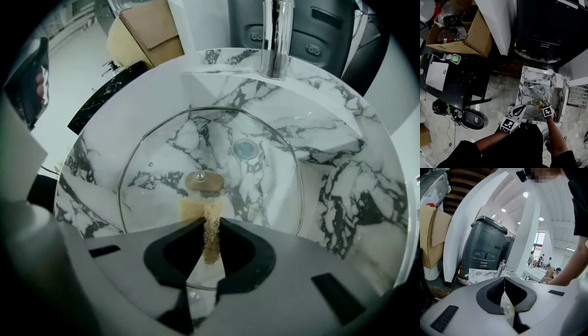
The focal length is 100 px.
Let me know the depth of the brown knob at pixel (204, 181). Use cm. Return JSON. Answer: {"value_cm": 16.2}
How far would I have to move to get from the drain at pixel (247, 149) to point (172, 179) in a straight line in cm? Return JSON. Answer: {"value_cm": 17.8}
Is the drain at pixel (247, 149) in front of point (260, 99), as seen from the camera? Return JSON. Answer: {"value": false}
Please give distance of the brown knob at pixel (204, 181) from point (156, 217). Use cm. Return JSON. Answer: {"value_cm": 12.6}
